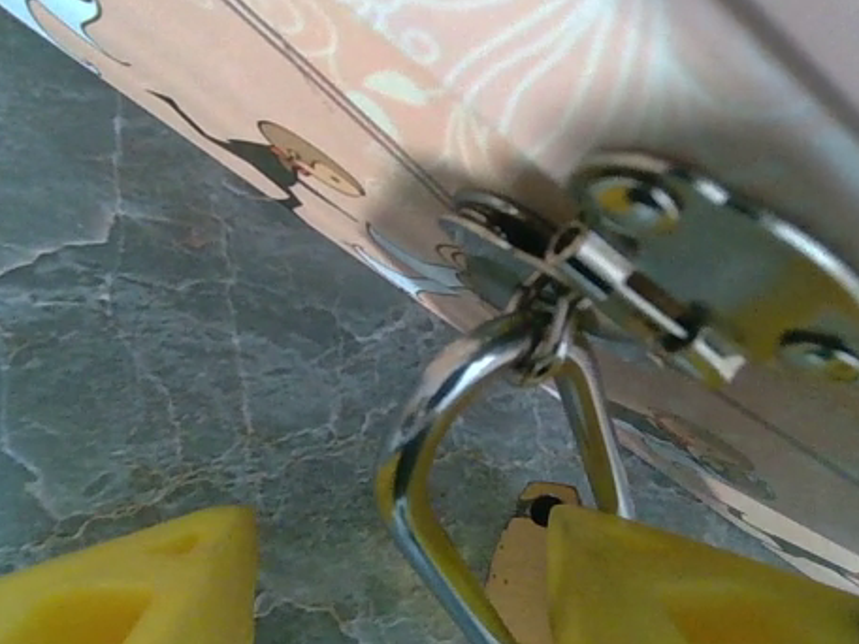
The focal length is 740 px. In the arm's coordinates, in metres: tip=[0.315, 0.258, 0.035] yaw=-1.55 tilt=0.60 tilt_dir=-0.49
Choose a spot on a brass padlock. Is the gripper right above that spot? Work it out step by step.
Brass padlock: at (515, 601)
Going straight down, the gripper lands at: (364, 503)
Offset right in the image ≈ 0.016 m
Offset up in the image ≈ -0.010 m
Image right, in the arm's axes = (cos(yaw), sin(yaw)) = (cos(-1.55), sin(-1.55)) = (0.021, -1.000)
Image up, in the arm's axes = (-sin(yaw), cos(yaw)) = (1.000, 0.021)
Move = offset right × image right + offset up × image up = 0.016 × (0.021, -1.000) + (-0.010) × (1.000, 0.021) = (-0.010, -0.016) m
New position = tip + move = (0.315, 0.258) + (-0.010, -0.016) = (0.305, 0.242) m
Distance to move = √((-0.010)² + (-0.016)²) = 0.019 m
Lined up (within 0.02 m)? 0.019 < 0.02, so yes
